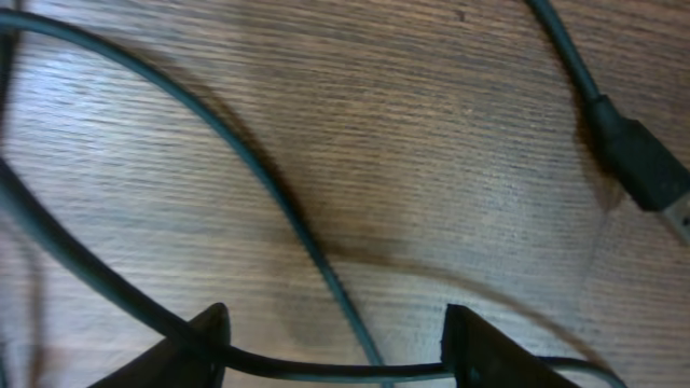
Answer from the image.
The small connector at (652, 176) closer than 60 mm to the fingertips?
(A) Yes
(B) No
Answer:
(B) No
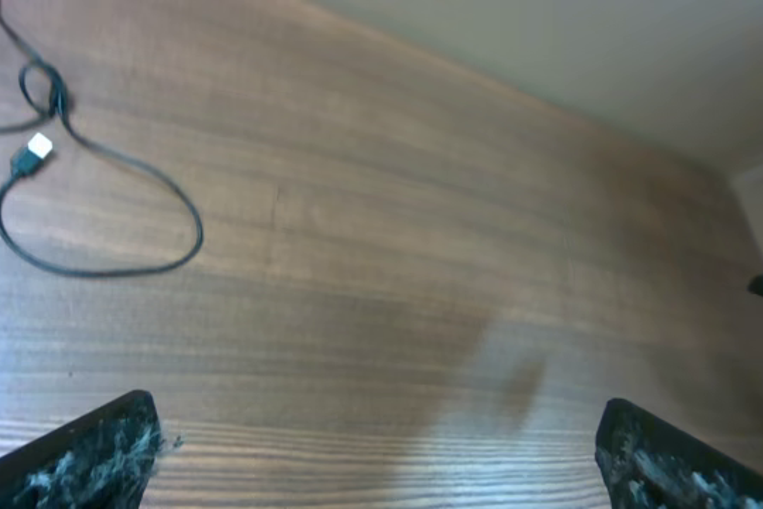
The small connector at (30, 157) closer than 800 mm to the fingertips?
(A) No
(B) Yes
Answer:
(B) Yes
